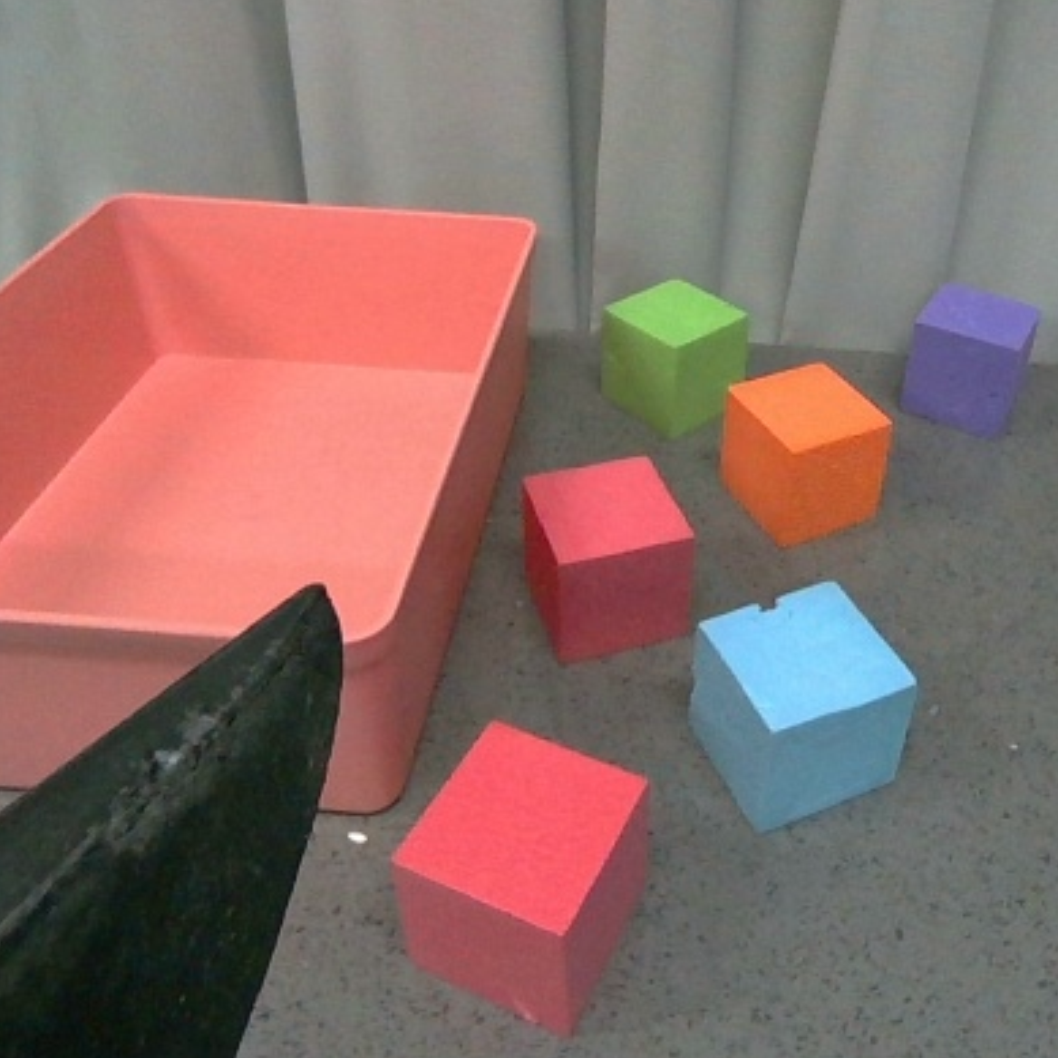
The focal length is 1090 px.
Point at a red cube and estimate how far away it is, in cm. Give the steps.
Position in the image: (520, 863)
Edges: (462, 985), (578, 754)
Size in pixels = √((578 − 462)² + (985 − 754)²) = 258 px
True size ≈ 7.9 cm
Depth = focal length × true size ÷ size in pixels = 1090 × 7.9 ÷ 258 = 33.4 cm
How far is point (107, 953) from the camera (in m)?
0.065
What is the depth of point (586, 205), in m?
0.680
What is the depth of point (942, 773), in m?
0.433
